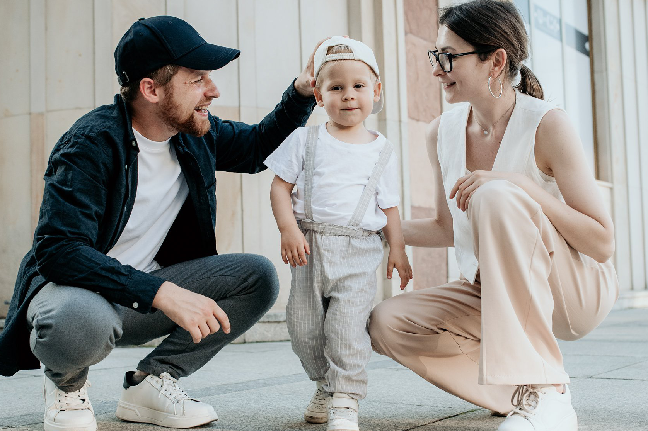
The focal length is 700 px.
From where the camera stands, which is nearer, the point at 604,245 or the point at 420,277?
the point at 604,245

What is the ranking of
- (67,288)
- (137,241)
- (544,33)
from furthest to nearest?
(544,33) → (137,241) → (67,288)

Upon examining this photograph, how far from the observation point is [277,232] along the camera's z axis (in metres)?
5.85

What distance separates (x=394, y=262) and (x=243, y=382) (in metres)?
1.31

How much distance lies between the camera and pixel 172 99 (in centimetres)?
249

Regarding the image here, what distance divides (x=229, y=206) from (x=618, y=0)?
27.8ft

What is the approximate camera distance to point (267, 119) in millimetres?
2902

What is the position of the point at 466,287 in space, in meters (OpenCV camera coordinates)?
(0.51, 0.26, 2.52)

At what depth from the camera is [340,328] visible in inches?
90.6

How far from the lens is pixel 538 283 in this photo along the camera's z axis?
2087mm

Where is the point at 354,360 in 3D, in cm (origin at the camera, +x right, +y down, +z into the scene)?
(10, 47, 227)

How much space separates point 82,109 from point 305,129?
363 centimetres

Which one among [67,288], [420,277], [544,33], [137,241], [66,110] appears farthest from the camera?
[544,33]

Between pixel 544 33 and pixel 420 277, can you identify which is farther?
pixel 544 33

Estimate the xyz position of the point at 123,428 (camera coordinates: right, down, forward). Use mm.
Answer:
(-687, 729, 2377)

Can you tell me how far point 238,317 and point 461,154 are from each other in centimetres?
102

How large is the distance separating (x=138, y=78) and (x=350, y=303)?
1.09 metres

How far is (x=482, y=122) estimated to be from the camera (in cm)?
261

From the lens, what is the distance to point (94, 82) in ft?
18.6

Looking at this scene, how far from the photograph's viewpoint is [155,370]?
2516mm

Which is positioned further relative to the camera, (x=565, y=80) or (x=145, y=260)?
(x=565, y=80)

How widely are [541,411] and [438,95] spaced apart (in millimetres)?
5779

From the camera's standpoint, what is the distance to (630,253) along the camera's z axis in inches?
442
